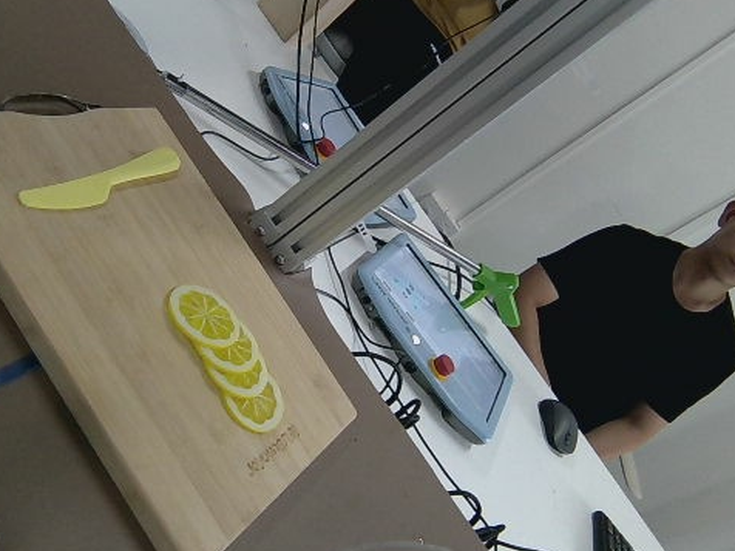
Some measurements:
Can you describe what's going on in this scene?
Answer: A wooden cutting board holds a knife and some overlapping lemon slices. Beyond it, a white table carries tablet-like control panels, cables and a computer mouse, with a metal beam crossing above. A person in a black T-shirt is at the far side of the table.
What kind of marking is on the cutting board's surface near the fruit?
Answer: There is a line of small brown lettering marked into the wood.
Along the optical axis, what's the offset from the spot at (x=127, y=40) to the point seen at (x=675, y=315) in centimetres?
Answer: 98.1 cm.
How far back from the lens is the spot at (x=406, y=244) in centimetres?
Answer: 113.7 cm.
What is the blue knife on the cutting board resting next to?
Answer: The knife on the cutting board is yellow, not blue, and it lies near one end of the board, apart from the lemon slices.
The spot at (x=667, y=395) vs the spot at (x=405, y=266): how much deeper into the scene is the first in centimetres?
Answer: 60.3 cm.
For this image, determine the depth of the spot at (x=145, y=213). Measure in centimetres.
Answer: 54.3 cm.
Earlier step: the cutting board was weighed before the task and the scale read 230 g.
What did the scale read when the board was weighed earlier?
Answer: 230 g
